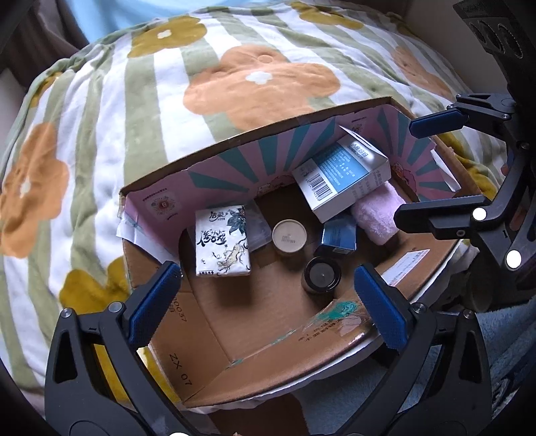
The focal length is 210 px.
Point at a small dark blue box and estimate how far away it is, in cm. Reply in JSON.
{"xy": [338, 234], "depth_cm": 19.8}
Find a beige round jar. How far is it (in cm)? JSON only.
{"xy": [289, 235], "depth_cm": 21.3}
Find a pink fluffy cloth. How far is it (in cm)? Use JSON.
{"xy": [379, 214], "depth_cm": 18.1}
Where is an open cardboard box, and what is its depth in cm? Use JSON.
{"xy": [235, 342], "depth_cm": 18.4}
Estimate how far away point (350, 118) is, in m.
0.203
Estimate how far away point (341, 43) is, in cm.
40.6
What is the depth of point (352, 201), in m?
0.191
